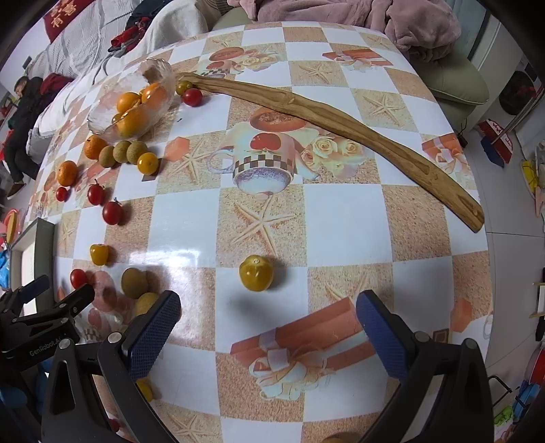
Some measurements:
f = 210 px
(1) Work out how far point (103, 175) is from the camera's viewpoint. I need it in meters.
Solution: 0.192
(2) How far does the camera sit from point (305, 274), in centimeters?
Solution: 14.1
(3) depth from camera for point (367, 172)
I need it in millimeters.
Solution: 154
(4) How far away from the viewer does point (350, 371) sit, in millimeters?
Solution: 119
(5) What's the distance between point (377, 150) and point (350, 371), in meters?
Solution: 0.177
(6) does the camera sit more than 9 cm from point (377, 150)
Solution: yes
